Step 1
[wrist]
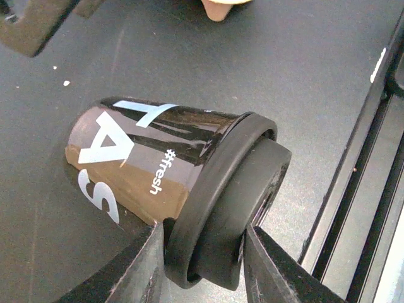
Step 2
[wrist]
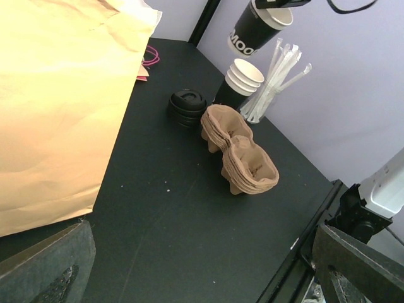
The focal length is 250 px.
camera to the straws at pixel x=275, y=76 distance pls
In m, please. 0.652
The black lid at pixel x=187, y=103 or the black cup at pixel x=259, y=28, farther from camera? black lid
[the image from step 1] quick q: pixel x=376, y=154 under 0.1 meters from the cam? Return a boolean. false
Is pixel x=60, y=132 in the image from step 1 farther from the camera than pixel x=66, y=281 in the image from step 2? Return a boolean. true
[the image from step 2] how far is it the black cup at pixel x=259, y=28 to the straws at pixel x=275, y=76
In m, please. 0.221
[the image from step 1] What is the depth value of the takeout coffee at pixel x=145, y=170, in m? 0.103
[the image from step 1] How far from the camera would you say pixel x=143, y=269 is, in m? 0.070
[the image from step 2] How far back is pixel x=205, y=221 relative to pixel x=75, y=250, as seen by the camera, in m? 0.347
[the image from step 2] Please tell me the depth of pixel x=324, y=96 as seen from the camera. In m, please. 0.747
